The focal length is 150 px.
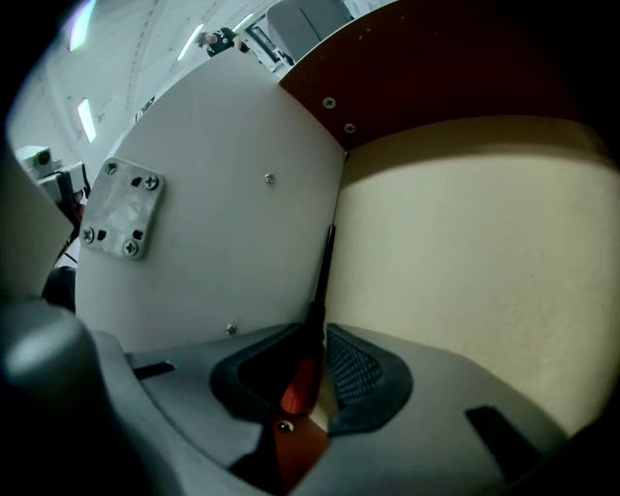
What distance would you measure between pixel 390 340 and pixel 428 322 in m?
0.040

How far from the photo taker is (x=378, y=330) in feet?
0.327

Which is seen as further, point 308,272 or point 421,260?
point 308,272

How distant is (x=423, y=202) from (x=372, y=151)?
78 mm

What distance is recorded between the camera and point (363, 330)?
104 millimetres

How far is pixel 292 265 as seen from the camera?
0.339 feet

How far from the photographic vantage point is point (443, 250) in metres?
0.071

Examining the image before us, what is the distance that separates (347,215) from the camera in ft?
0.421

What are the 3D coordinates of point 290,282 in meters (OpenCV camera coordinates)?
(-0.016, 0.023, 0.102)

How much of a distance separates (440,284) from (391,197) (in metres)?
0.071

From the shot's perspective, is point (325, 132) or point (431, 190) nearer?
point (431, 190)

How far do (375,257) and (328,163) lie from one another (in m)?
0.099

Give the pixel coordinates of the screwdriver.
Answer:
[300,383]

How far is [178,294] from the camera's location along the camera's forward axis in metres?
0.054

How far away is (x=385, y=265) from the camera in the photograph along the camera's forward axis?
0.095 metres

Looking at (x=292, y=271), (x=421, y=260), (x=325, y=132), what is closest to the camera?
(x=421, y=260)

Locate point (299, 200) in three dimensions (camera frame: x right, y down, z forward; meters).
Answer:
(-0.009, -0.038, 0.106)

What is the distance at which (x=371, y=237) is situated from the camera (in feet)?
0.353

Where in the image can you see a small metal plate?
(120, 209)
